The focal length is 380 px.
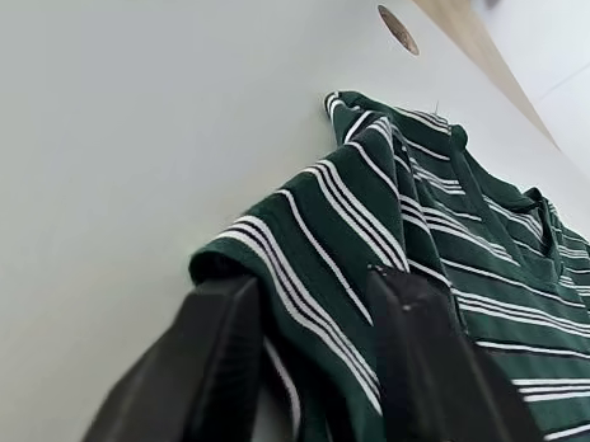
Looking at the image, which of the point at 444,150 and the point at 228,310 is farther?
the point at 444,150

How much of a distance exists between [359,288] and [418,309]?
0.112ft

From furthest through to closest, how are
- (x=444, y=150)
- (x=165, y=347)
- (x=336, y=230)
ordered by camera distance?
1. (x=444, y=150)
2. (x=336, y=230)
3. (x=165, y=347)

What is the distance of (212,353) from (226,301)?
0.014 m

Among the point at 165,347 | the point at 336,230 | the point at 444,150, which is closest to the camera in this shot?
the point at 165,347

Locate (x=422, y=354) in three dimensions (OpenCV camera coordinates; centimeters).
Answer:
(2.1, 2.2, 5.9)

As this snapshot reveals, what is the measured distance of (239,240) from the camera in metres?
0.093

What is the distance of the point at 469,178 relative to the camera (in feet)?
0.739

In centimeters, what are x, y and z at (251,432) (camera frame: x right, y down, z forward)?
(-0.9, 4.2, 7.4)

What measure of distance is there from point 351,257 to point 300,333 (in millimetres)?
31

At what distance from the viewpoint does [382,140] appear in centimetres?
14.1

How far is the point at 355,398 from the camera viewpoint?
8.3cm

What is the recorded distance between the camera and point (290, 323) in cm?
8.8

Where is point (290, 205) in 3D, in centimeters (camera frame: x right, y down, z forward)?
(-0.1, -0.4, 10.9)

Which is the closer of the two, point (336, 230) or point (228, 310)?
point (228, 310)

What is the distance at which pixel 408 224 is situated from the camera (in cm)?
14.5

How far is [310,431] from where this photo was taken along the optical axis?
81 millimetres

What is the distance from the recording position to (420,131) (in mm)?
210

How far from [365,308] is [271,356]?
0.097 feet

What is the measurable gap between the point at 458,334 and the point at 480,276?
0.124 m

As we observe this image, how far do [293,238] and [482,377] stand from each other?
0.058 meters

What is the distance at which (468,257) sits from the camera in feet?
0.574

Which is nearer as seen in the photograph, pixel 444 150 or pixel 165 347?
pixel 165 347
